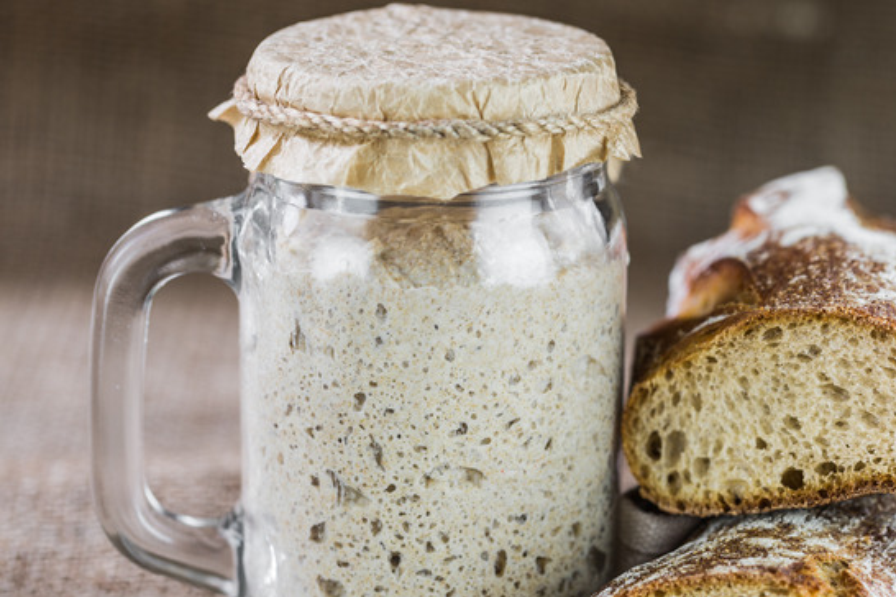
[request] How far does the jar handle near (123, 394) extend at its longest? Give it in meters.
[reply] Probably 0.078 m.
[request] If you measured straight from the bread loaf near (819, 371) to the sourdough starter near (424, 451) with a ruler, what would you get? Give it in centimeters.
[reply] About 8.4 cm.
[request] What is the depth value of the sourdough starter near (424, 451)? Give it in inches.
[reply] 17.5 in or so.
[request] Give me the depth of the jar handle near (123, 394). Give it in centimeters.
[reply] Close to 47.9 cm.
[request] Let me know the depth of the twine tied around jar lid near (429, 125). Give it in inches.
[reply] That's 16.6 in.
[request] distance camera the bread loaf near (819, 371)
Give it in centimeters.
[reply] The depth is 45.7 cm.
